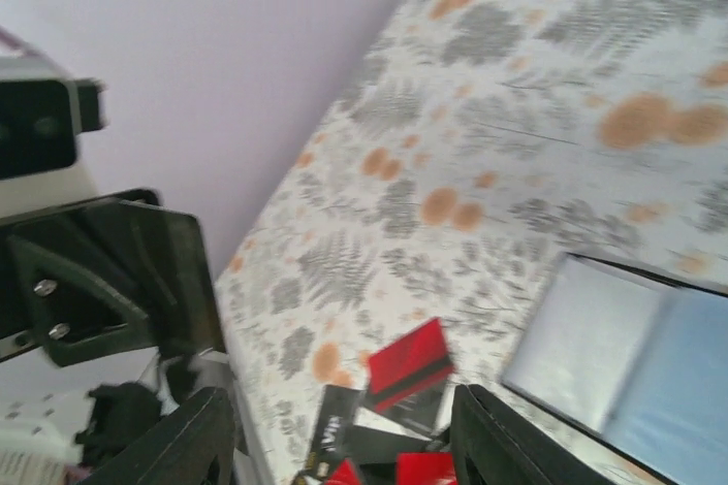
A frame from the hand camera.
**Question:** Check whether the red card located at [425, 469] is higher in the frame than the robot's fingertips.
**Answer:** no

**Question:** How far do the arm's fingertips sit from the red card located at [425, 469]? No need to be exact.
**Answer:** 27 cm

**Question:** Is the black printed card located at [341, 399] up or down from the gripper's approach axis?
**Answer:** down

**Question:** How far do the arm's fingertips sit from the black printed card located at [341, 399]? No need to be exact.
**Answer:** 34 cm

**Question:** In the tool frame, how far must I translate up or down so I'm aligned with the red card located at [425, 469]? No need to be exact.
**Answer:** 21 cm down

